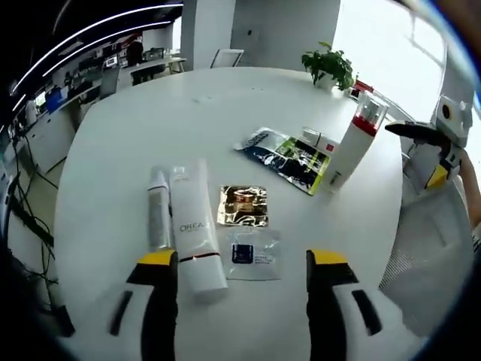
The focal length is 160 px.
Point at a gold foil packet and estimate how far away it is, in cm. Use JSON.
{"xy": [243, 206], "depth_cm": 20.4}
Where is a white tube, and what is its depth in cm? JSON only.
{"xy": [194, 227], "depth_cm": 14.9}
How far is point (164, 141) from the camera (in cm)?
28.5
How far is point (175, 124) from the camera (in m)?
0.33
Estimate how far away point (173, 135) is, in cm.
29.8
